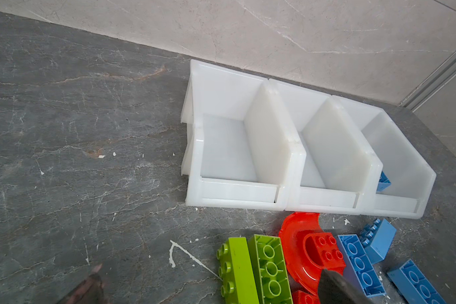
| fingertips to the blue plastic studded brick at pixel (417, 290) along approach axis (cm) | 11.4 |
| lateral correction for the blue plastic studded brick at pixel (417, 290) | right |
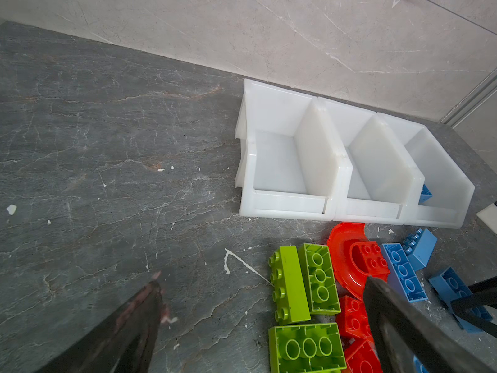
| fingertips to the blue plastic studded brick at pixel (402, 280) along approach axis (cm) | 11.2 |
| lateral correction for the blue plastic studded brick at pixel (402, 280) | right |
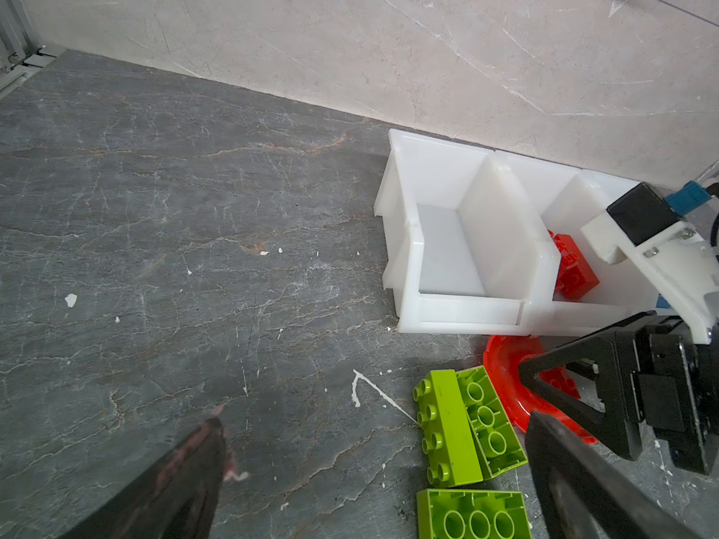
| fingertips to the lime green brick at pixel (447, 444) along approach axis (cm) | 6.3 |
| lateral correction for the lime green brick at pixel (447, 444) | right |
